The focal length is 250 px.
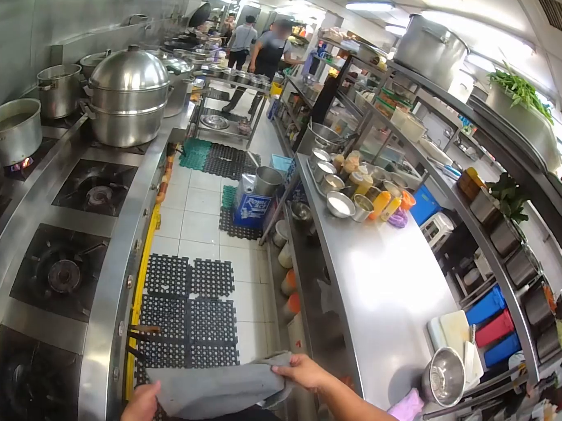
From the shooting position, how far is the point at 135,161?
1034 millimetres

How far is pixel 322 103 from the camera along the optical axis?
173.4 centimetres

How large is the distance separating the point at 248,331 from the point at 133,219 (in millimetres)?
991

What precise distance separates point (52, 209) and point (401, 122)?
5.016 feet

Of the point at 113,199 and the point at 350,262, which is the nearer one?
the point at 113,199

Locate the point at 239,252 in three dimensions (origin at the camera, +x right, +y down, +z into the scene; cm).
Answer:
(-30.1, 30.5, 178.7)

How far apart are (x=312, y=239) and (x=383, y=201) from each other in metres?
0.47

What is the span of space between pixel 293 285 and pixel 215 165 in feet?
5.00

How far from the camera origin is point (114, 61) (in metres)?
0.76

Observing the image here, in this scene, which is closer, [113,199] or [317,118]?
[113,199]

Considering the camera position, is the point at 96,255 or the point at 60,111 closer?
the point at 96,255

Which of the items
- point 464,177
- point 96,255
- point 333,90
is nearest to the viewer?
point 96,255

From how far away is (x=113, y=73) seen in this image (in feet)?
2.53

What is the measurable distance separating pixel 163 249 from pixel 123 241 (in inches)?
36.79

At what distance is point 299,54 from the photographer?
4.41 meters

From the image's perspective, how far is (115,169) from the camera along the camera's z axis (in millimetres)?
858

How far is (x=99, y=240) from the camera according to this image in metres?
0.64

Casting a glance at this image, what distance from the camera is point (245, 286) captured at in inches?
63.56

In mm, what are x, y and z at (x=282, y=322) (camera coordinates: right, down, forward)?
(20, 640, 1341)

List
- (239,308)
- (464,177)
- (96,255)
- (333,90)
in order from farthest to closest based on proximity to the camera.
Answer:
(333,90), (239,308), (464,177), (96,255)

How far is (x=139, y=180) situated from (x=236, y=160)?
1.74 metres

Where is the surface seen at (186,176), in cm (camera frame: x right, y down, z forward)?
(-83.7, -30.2, 211.1)

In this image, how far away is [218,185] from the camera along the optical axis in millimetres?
2198
